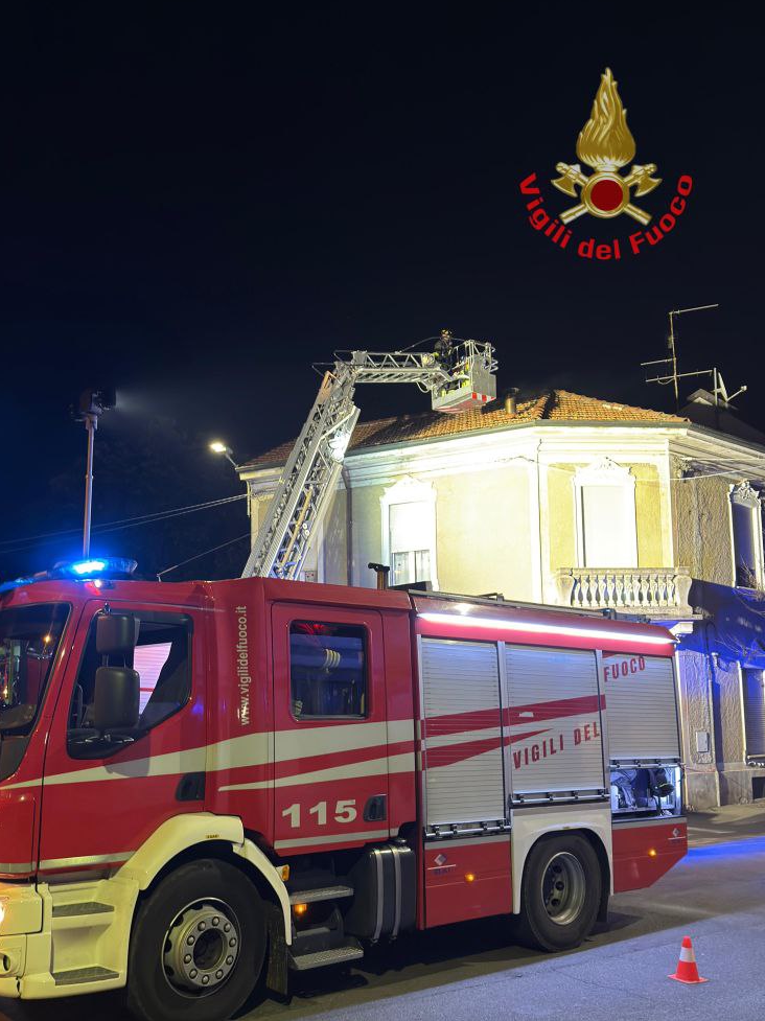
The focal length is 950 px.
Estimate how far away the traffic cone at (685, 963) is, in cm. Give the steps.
Opposite edges: (688, 935), (688, 984)
Real size ≈ 37.7 cm
Size in the image = 984 - 935 = 49 px
Depth = focal length * real size / size in the image = 950 * 37.7 / 49 = 730.9 cm
